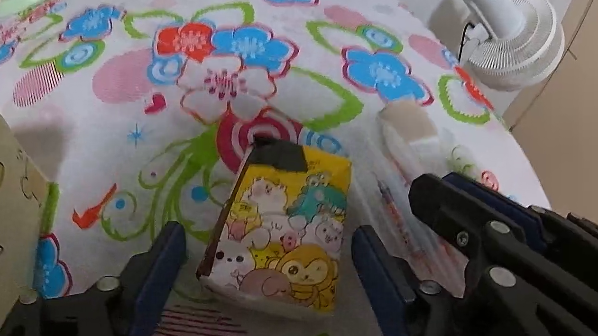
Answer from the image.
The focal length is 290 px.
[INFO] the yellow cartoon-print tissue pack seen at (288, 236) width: 4.9 centimeters
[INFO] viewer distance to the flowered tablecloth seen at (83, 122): 16.1 centimeters
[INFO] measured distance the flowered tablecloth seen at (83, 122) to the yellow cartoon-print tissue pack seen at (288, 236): 14.6 centimeters
